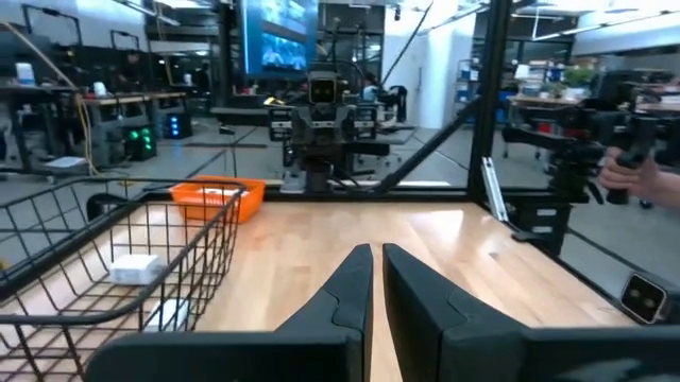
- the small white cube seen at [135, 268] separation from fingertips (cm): 40
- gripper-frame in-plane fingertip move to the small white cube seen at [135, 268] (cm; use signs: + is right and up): (-26, -17)
